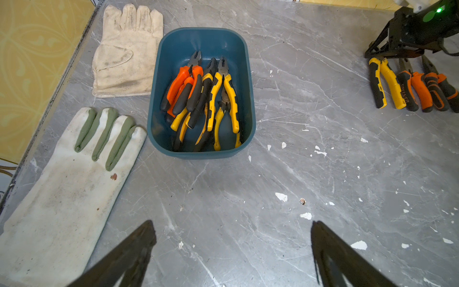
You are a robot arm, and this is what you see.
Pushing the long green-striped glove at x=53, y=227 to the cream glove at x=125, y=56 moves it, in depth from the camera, farther
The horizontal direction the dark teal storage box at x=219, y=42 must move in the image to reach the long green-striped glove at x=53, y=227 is left.
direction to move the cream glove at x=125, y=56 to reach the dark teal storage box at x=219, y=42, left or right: right
